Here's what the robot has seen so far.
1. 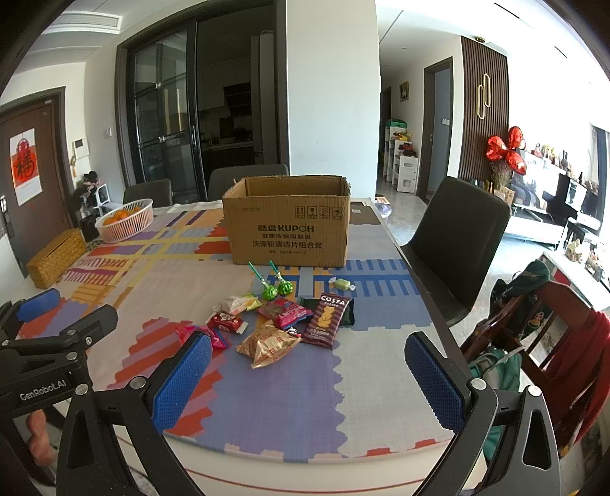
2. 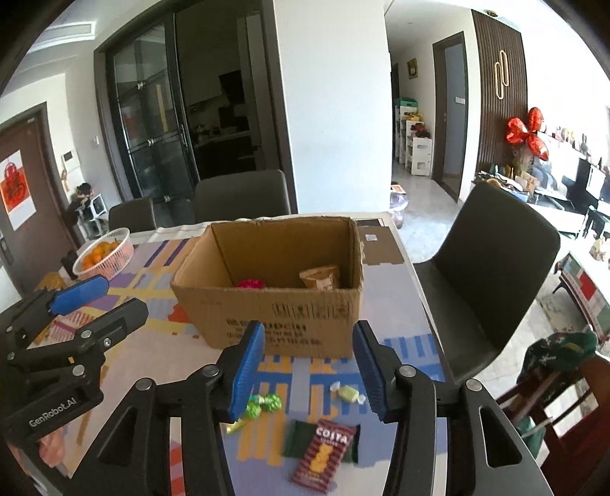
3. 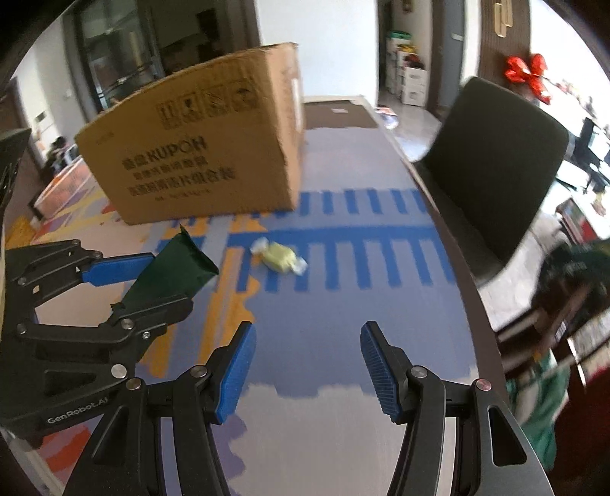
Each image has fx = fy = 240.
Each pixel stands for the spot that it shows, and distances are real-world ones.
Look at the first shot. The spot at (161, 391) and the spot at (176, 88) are 2103 mm apart.
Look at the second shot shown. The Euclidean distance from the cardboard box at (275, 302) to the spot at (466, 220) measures 674 mm.
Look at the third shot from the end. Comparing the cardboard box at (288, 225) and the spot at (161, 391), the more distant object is the cardboard box at (288, 225).
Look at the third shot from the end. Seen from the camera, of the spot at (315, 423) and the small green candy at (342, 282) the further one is the small green candy at (342, 282).
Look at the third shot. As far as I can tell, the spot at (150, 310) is 100 mm from the camera.
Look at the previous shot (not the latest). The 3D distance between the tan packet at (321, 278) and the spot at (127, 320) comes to 295 mm.
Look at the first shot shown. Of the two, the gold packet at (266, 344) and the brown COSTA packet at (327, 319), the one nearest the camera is the gold packet.
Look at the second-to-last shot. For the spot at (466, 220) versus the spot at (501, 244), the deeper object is the spot at (466, 220).
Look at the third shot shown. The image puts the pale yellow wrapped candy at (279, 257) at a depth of 177 mm.
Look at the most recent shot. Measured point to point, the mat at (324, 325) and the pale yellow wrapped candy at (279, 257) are 61 mm apart.
